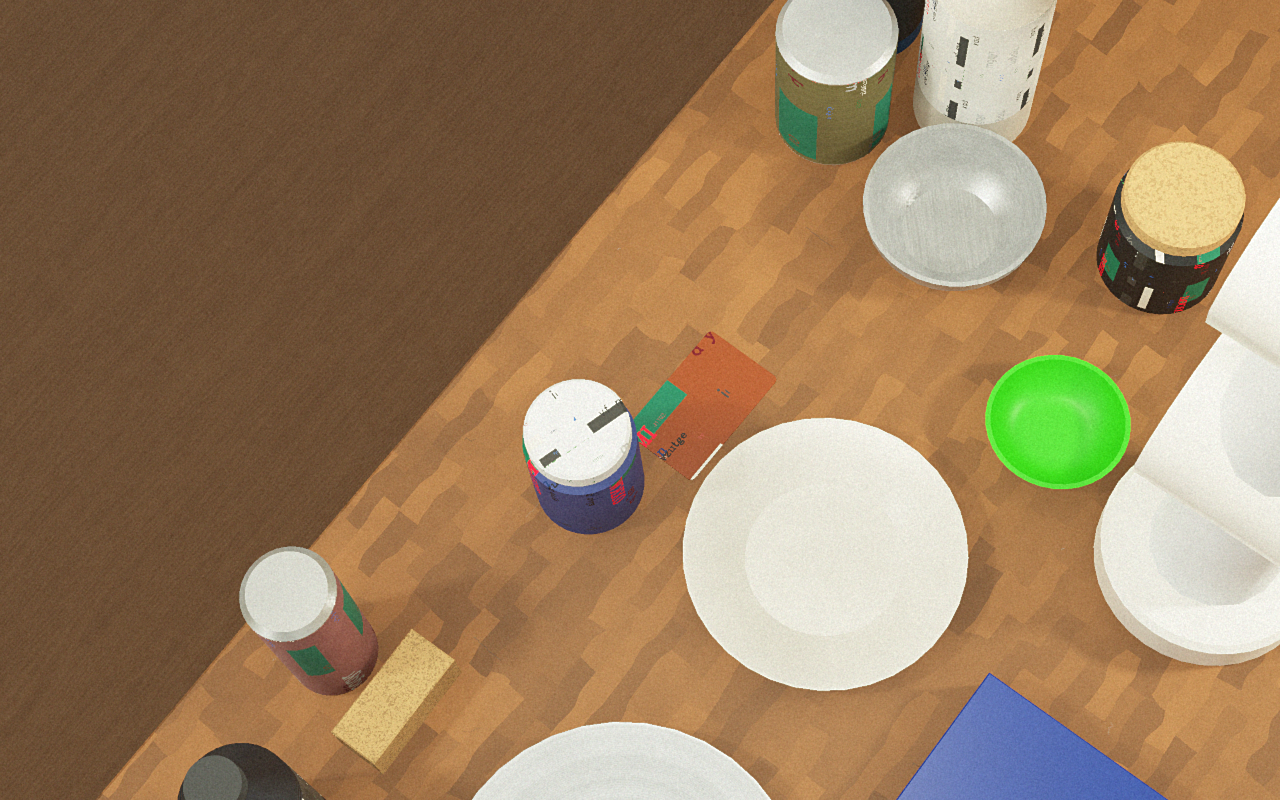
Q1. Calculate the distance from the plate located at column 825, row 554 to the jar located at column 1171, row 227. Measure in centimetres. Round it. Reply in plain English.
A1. distance from the plate located at column 825, row 554 to the jar located at column 1171, row 227 is roughly 28 centimetres

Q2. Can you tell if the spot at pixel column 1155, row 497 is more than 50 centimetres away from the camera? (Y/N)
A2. Y

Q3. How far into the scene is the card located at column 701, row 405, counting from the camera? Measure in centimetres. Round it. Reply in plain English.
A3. Relative to the camera, the card located at column 701, row 405 sits at a depth of 126 centimetres.

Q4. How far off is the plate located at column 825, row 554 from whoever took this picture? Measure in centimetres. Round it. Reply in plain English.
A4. Seen from the camera, the plate located at column 825, row 554 lies at a depth of 122 centimetres.

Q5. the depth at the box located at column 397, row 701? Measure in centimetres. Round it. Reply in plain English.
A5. The camera is separated from the box located at column 397, row 701 by 117 centimetres.

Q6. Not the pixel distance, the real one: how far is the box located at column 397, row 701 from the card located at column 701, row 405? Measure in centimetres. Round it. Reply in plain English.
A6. Going straight from the box located at column 397, row 701 to the card located at column 701, row 405 covers 26 centimetres.

